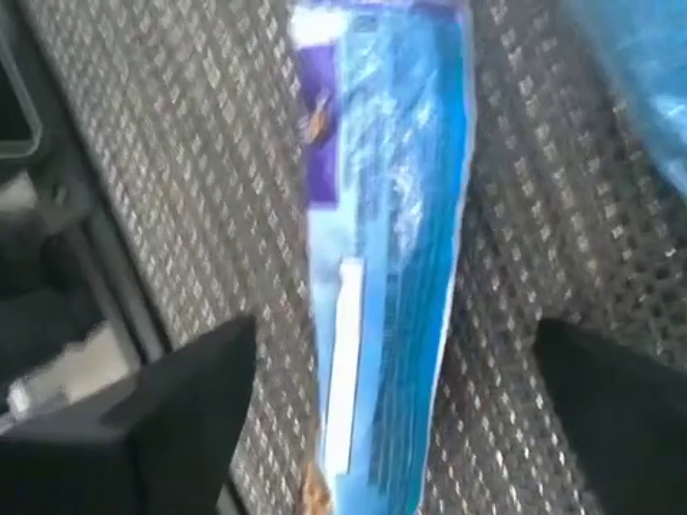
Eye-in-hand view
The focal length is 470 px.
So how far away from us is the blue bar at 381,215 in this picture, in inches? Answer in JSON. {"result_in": 3.4}
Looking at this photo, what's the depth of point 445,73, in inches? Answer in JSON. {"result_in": 3.3}
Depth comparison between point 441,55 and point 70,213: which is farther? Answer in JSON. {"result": "point 70,213"}
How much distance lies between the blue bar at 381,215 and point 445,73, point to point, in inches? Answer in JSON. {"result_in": 1.1}
